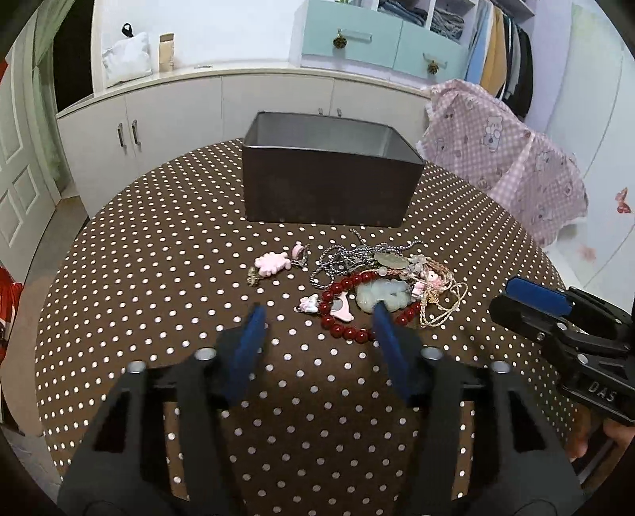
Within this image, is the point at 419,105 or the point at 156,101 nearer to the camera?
the point at 156,101

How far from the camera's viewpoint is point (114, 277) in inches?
5.31

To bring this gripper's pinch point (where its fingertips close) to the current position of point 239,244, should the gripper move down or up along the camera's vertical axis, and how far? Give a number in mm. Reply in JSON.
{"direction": "up", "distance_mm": 35}

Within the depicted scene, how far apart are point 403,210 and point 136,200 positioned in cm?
25.8

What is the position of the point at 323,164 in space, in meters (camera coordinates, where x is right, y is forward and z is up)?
(0.003, 0.164, 0.056)

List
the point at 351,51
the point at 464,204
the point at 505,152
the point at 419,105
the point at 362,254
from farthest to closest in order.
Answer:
1. the point at 419,105
2. the point at 351,51
3. the point at 505,152
4. the point at 464,204
5. the point at 362,254

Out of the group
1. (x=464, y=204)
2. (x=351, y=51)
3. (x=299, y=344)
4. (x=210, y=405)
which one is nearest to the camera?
(x=210, y=405)

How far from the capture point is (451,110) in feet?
2.440

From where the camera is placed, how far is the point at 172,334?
0.119m

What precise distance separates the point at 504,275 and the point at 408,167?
0.147m

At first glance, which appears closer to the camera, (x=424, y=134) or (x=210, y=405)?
(x=210, y=405)

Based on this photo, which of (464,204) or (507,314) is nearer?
(507,314)

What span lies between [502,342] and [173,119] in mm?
952

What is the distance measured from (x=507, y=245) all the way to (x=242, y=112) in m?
0.800

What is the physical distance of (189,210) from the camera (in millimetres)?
195

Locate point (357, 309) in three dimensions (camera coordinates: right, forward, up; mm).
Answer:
(24, 152, -41)

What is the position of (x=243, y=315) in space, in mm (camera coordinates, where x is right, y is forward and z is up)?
(-45, 138, -42)

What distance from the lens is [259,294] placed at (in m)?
0.150

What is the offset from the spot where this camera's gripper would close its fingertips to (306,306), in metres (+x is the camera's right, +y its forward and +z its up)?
(-0.007, 0.011, -0.001)

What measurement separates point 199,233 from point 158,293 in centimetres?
6.0

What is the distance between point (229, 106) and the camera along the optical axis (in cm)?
67.5

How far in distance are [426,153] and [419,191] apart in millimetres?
769

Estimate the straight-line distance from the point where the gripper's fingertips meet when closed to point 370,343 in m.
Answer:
0.039

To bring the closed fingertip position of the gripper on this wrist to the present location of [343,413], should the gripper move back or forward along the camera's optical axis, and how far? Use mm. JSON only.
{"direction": "back", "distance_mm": 26}

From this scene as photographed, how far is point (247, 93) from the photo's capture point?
0.659 m

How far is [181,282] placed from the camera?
14.5 cm

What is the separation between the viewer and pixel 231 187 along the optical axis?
226mm
